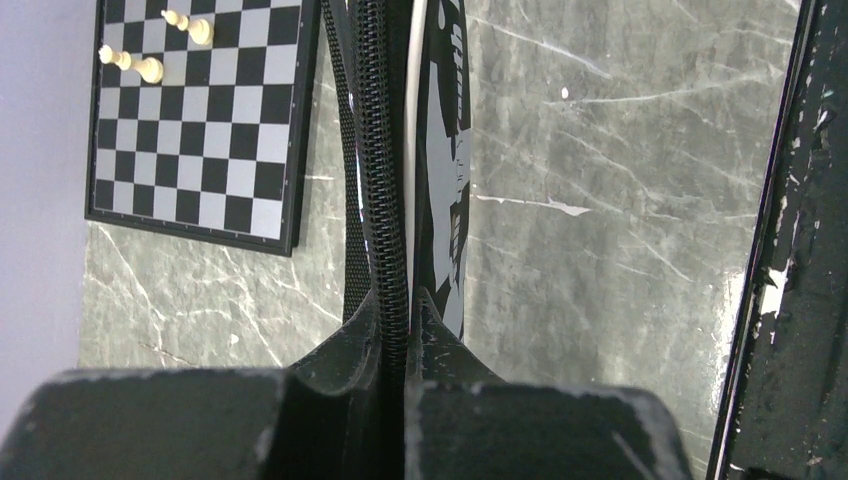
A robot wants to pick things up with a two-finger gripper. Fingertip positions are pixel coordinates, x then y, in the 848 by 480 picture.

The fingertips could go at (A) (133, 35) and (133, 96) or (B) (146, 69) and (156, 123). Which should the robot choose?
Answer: A

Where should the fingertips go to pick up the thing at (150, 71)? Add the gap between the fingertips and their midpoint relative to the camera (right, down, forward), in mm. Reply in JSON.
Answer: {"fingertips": [[133, 83], [141, 47]], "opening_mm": 38, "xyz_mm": [-296, -184, 442]}

